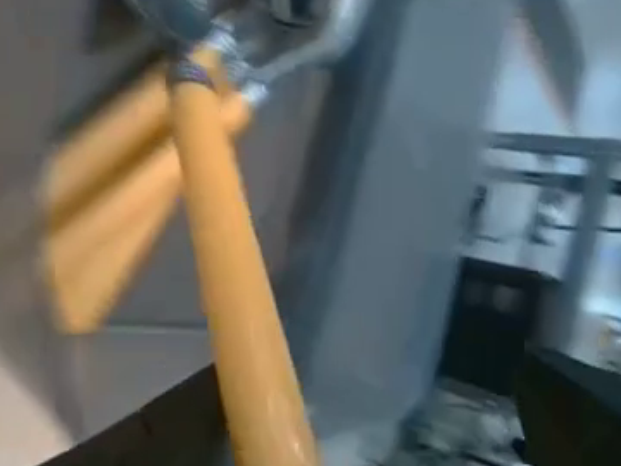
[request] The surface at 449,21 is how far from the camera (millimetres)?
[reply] Around 260 mm.
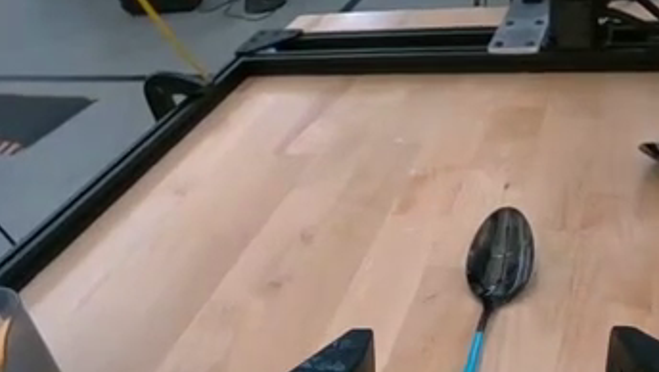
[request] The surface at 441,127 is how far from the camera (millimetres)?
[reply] Around 550 mm.
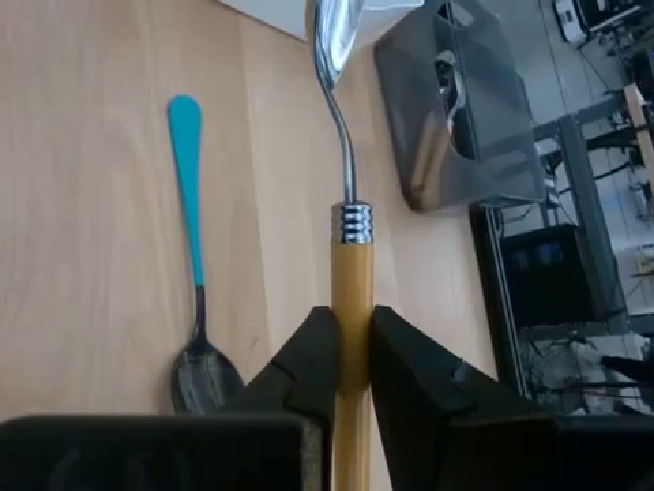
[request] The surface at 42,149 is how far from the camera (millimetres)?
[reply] Around 191 mm.
